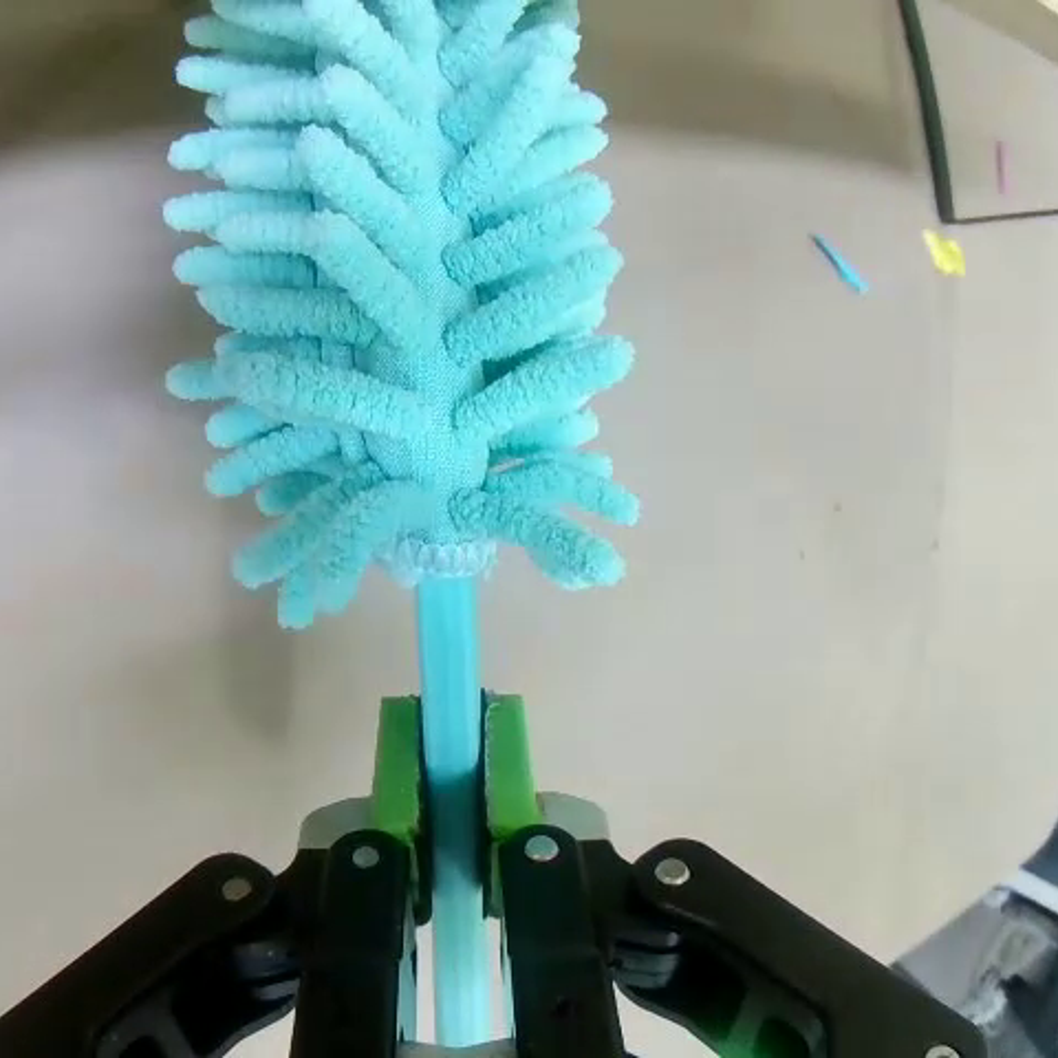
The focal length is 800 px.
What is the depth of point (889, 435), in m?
0.289
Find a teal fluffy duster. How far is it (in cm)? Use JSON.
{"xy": [404, 270], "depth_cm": 10.3}
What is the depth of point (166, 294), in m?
0.193
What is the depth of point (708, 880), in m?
0.094
